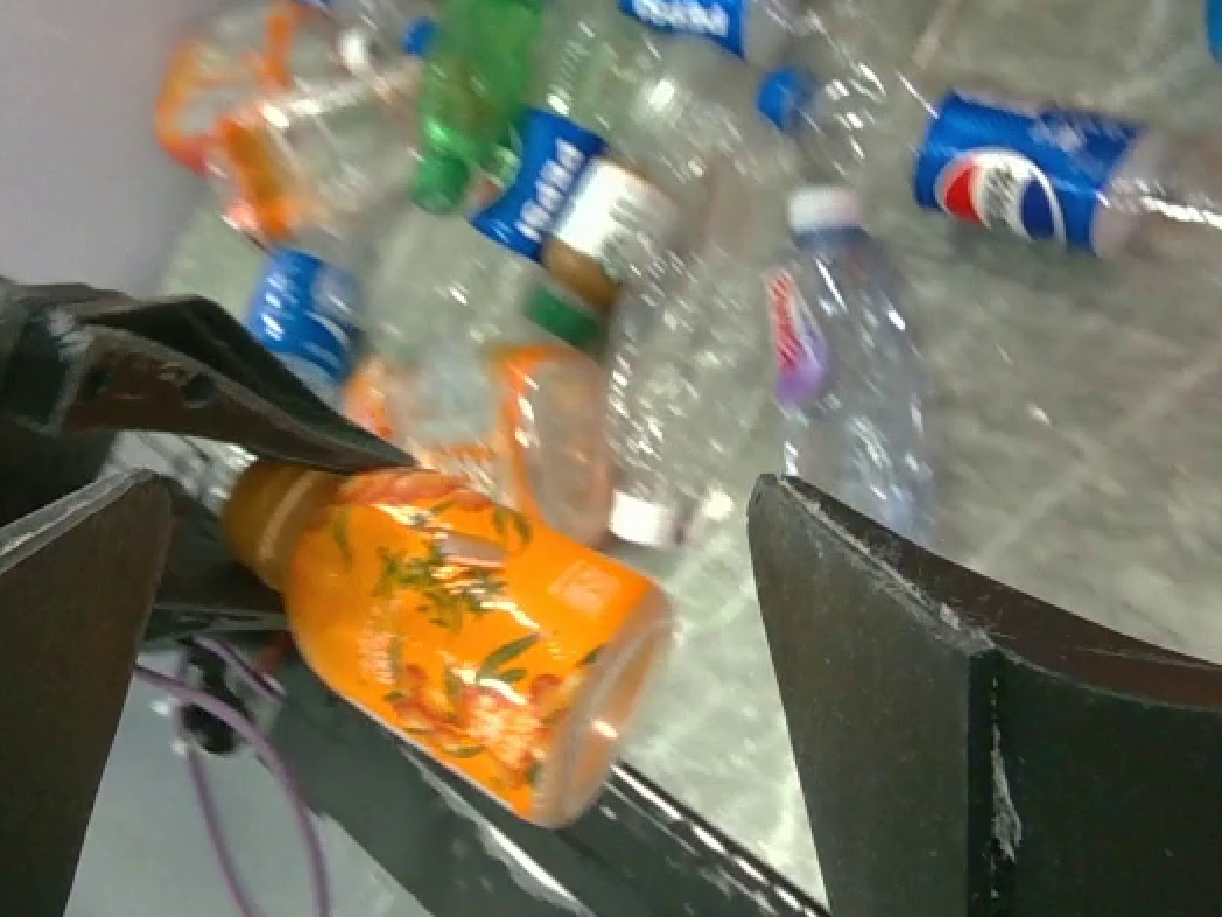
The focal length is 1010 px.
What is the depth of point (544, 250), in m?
0.54
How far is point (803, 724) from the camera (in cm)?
12.4
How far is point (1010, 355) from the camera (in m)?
0.44
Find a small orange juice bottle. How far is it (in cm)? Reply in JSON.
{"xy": [488, 633], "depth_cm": 22.5}
